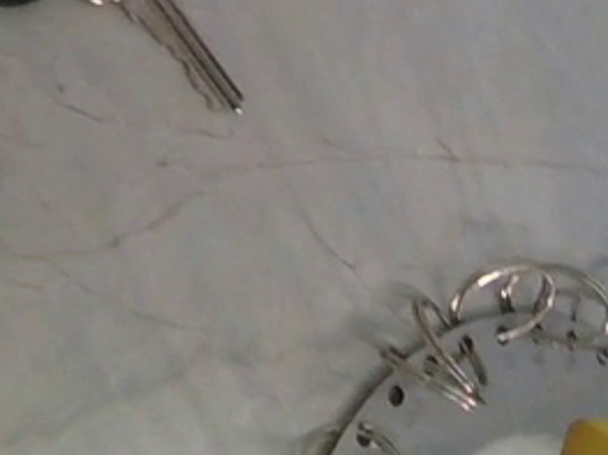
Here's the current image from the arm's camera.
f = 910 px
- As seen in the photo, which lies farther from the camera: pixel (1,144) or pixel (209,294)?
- pixel (209,294)
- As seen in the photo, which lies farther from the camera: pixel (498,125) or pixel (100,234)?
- pixel (498,125)
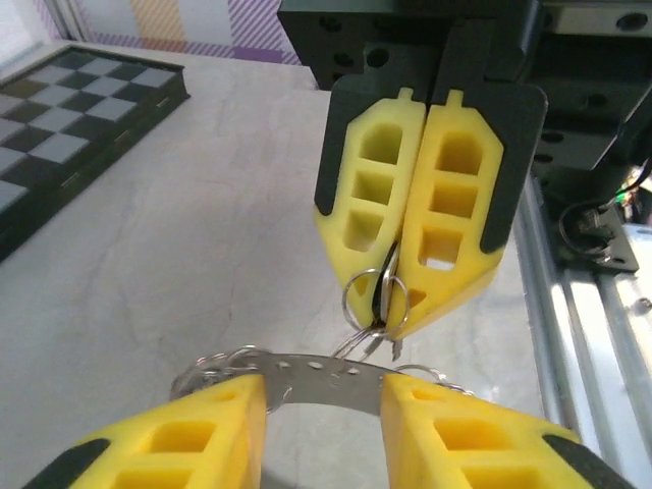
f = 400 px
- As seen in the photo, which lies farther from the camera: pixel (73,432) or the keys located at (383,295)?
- pixel (73,432)
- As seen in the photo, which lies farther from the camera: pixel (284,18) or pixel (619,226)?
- pixel (619,226)
